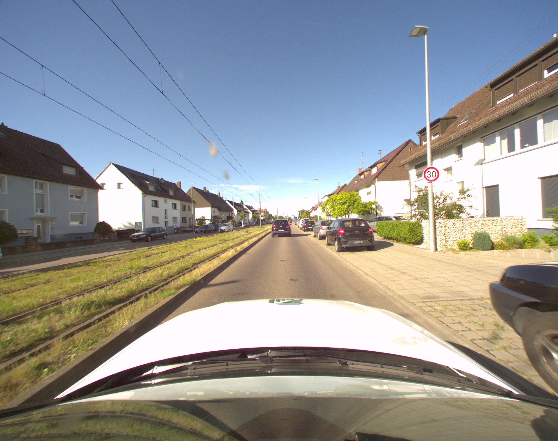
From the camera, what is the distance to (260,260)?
8.09m

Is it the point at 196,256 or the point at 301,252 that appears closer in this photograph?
the point at 196,256

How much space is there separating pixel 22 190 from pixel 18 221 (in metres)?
2.75

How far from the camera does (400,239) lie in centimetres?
1126

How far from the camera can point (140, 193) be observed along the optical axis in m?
33.0

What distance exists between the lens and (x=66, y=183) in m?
21.5

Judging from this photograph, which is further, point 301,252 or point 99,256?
point 99,256

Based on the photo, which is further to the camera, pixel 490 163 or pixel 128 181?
pixel 128 181

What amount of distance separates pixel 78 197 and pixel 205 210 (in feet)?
127

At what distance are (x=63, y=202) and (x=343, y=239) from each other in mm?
28225

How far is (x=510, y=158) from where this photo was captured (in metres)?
10.9

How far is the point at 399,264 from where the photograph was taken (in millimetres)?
6377

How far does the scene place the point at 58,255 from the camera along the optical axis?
40.7ft

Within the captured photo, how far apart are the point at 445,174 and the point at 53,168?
36672 mm

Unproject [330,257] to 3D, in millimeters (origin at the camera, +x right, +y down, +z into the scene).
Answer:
(1916, 1508, 8373)

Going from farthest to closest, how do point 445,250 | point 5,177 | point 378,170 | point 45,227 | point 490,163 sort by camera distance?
point 378,170
point 45,227
point 5,177
point 490,163
point 445,250

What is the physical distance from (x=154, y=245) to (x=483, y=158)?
2267 cm

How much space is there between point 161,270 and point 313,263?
4842 millimetres

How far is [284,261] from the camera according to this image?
25.5 ft

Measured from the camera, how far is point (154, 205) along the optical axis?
37.4m

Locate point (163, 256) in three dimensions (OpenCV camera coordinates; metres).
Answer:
(-5.32, 1.64, 9.31)

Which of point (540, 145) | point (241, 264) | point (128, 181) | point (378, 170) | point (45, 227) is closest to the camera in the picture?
point (241, 264)

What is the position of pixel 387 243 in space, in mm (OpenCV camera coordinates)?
(5530, 1244, 11043)
